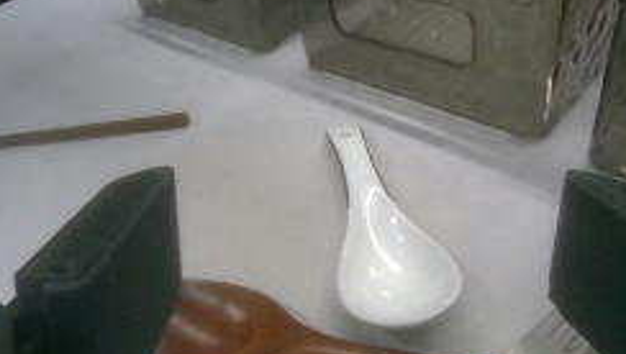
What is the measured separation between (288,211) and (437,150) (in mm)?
77

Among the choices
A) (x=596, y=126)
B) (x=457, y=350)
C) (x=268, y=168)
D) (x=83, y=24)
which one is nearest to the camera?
(x=457, y=350)

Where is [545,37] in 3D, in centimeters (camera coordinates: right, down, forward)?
(9.3, -5.6, 22.2)

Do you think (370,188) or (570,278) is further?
(370,188)

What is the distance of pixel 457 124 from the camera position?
275mm

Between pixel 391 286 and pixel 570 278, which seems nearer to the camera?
pixel 570 278

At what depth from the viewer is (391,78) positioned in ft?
0.96

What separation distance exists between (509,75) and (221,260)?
147 millimetres

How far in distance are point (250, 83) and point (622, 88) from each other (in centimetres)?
20.5

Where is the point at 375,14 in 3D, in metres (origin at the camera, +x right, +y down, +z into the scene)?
(0.031, -0.080, 0.273)

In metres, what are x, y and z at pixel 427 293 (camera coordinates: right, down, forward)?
(0.039, 0.039, 0.189)

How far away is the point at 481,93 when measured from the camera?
0.26 meters

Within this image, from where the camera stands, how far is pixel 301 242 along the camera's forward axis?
9.34 inches

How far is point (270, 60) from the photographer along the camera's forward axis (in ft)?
1.16

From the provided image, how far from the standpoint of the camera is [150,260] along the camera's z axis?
8.6 cm

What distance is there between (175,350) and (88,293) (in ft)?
0.44

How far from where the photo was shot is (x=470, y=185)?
24.4cm

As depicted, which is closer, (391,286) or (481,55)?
(391,286)

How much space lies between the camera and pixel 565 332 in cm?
18.2

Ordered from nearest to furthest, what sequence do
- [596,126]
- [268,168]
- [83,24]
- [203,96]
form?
[596,126], [268,168], [203,96], [83,24]

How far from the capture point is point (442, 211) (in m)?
0.24

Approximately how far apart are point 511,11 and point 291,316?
146 millimetres

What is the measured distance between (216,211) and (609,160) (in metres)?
0.17
